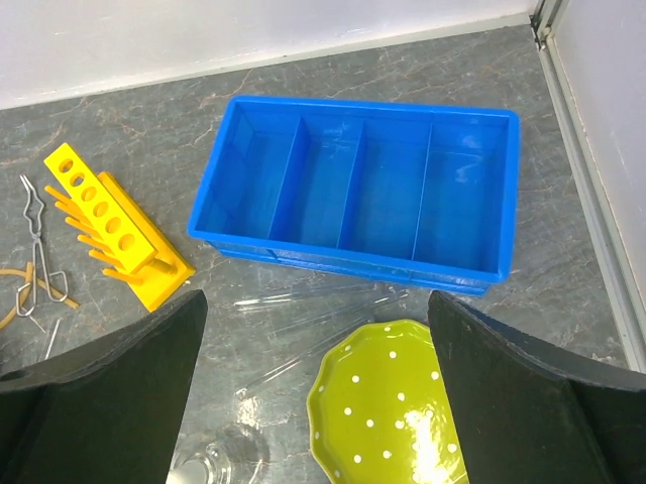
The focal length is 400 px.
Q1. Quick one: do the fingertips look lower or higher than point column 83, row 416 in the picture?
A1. The fingertips are higher in the picture.

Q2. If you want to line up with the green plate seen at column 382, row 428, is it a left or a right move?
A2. Looks like right.

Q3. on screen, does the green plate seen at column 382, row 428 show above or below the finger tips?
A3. The green plate seen at column 382, row 428 appears below the finger tips in the shot.

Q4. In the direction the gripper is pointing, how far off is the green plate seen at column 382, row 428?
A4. Close to 0.039 m.

